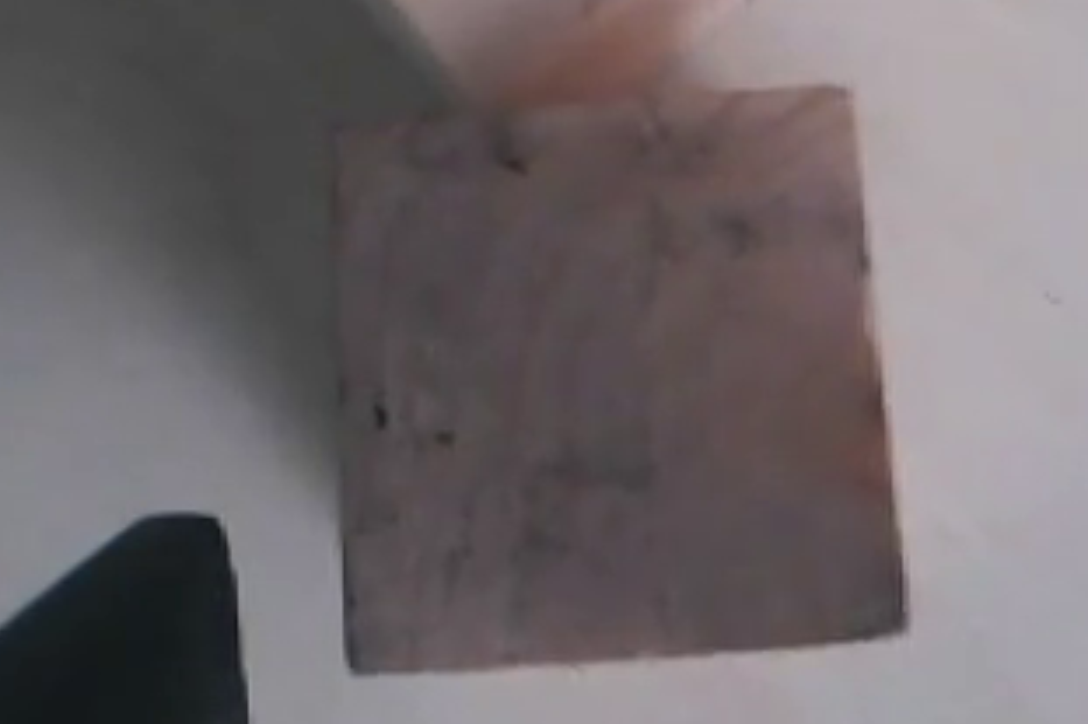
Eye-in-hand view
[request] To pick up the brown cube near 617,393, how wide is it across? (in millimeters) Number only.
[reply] 37
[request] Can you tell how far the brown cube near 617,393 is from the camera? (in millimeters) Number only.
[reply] 119
